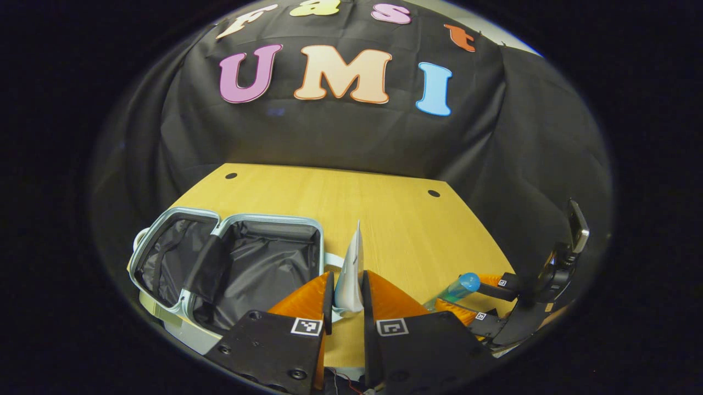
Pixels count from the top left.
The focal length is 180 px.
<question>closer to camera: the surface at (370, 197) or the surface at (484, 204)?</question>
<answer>surface at (370, 197)</answer>
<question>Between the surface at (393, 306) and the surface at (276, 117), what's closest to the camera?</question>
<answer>surface at (393, 306)</answer>
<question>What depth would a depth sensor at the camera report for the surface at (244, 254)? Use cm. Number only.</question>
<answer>30.1</answer>
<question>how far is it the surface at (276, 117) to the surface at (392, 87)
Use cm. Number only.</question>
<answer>45.0</answer>
